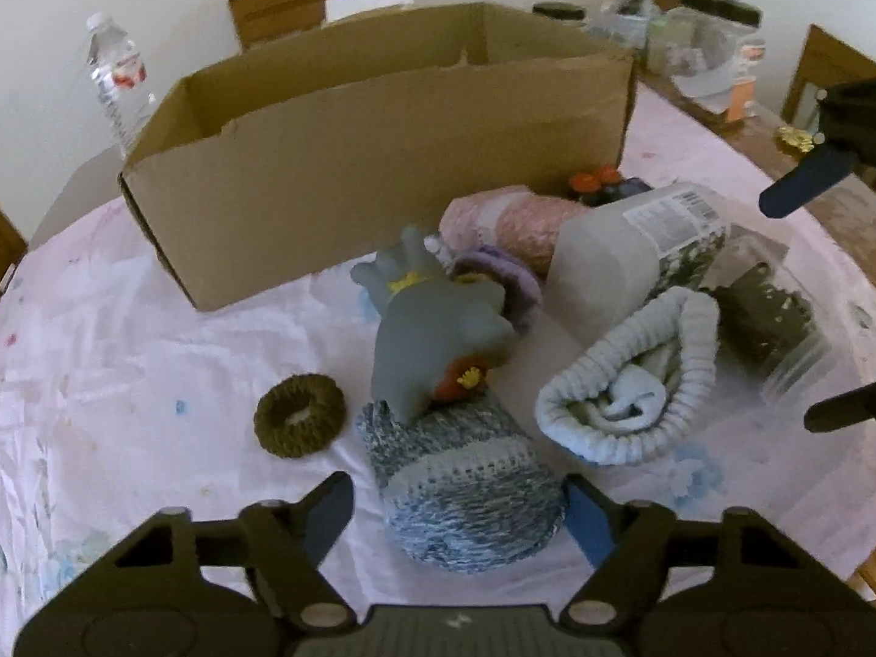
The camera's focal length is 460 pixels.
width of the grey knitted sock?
Roughly 5.3 centimeters.
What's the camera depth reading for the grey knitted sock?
Roughly 13.0 centimeters.
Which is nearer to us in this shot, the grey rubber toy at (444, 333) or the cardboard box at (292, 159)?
The grey rubber toy.
